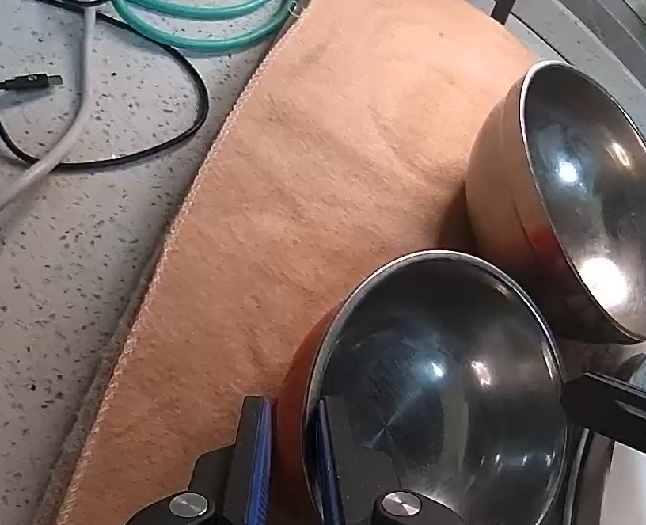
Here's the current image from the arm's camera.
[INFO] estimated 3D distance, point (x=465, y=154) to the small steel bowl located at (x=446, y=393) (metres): 0.149
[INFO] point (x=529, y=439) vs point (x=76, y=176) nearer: point (x=529, y=439)
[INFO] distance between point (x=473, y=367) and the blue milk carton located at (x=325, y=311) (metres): Not in this picture
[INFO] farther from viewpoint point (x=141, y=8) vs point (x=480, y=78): point (x=480, y=78)
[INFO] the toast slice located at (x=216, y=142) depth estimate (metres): No toast slice visible
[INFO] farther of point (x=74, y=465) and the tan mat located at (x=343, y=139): tan mat located at (x=343, y=139)
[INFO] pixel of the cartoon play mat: Not visible
